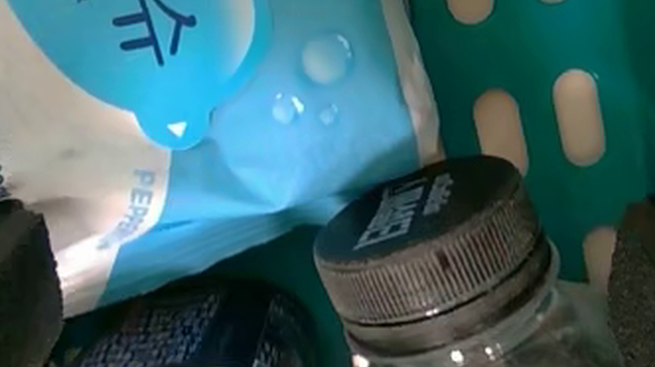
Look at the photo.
Is the dark cap at <440, 249> farther from the left or right edge of the photo? Answer in JSON. -> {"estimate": "left"}
Would turning the camera left swing it away from or toward the dark cap at <440, 249>? Answer in JSON. -> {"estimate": "away from"}
